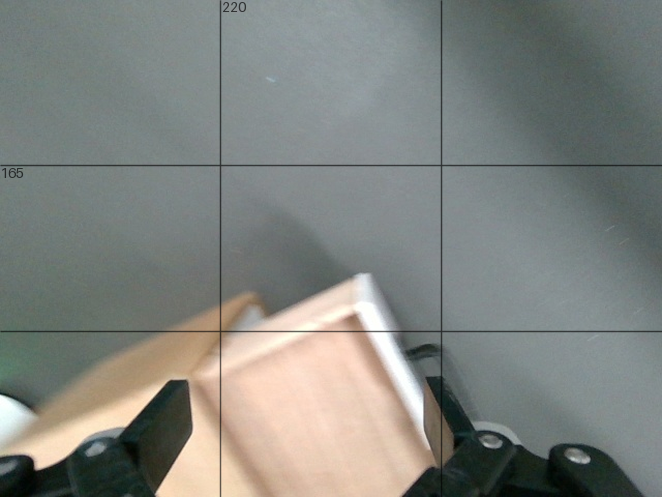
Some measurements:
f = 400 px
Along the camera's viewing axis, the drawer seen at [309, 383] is 0.402 m out.
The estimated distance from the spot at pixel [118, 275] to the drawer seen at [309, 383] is 0.306 m.
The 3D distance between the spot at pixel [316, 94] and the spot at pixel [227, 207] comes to 0.169 m.
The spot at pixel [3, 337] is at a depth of 0.570 m.
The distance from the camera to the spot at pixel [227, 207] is 0.489 m.
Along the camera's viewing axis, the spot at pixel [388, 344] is 0.320 m out.
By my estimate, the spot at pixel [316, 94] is 0.446 m from the camera.
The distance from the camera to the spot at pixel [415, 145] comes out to 0.449 m.
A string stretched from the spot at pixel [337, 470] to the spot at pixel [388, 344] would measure 0.190 m.
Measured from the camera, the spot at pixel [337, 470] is 0.420 m away.
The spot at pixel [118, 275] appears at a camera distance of 0.527 m.
